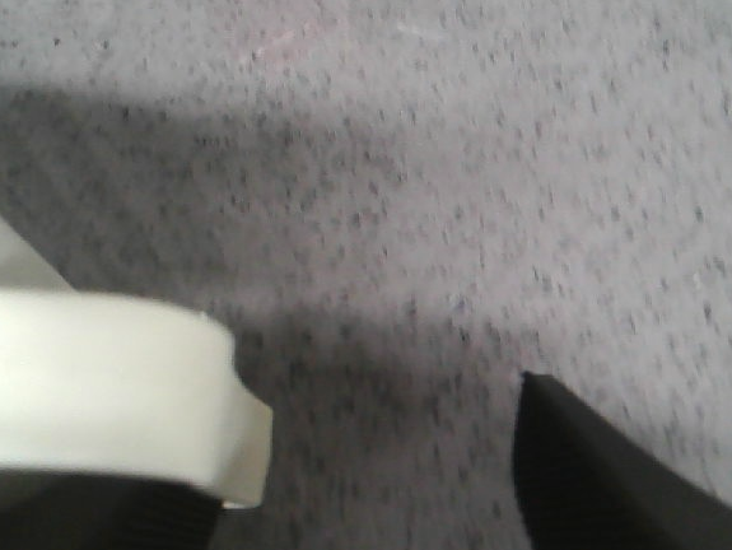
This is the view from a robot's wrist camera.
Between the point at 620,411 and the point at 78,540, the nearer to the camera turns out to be the point at 78,540.
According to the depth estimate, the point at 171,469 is 6.8 cm from the camera.
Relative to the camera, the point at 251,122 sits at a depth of 17.9 cm.
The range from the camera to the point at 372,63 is 18.9 cm.
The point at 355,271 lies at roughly 16.2 cm from the camera.
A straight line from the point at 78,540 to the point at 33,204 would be 12.4 cm long.
